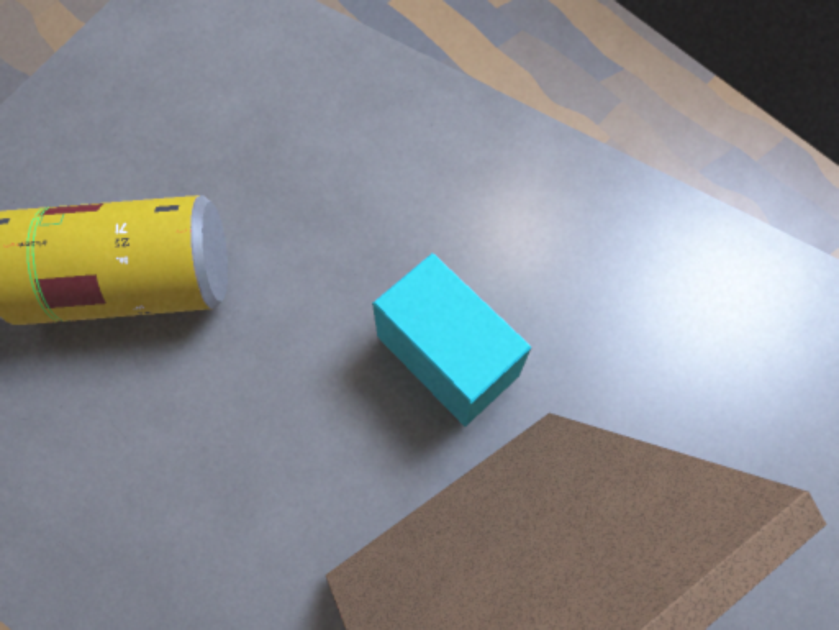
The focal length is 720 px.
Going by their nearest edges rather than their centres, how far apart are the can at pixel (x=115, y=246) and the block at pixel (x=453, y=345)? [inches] 3.6
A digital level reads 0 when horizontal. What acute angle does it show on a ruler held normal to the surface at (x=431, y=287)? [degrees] 90
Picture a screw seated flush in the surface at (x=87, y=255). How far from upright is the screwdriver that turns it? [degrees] 22
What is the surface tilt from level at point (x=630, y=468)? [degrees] 63
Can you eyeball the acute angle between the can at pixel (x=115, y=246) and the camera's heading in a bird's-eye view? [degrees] 85
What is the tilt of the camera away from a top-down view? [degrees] 22
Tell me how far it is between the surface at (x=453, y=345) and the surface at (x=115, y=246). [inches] 7.4
